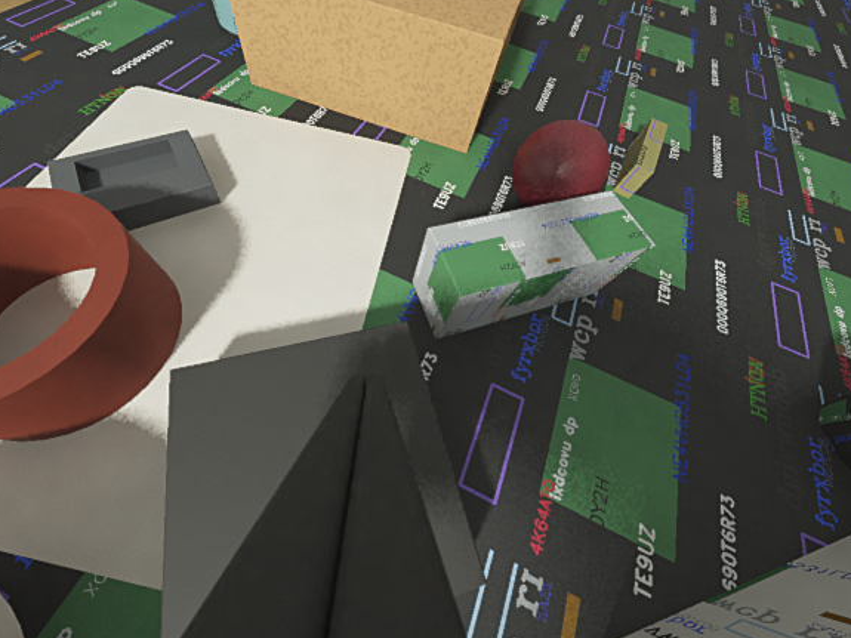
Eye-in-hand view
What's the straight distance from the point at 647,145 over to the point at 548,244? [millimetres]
167 mm
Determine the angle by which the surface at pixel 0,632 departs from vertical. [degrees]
11 degrees
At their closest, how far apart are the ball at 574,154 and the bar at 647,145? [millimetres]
37 mm
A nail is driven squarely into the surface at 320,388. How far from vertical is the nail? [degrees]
0 degrees
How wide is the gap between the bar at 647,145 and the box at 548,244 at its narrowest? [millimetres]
78 mm
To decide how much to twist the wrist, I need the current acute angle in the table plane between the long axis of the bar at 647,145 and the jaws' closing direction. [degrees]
59 degrees
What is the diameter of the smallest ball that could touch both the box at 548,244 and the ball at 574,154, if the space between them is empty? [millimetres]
12 mm
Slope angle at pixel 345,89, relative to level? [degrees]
90 degrees
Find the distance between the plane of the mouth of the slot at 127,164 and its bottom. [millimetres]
9 mm
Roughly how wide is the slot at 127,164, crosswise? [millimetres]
27 mm
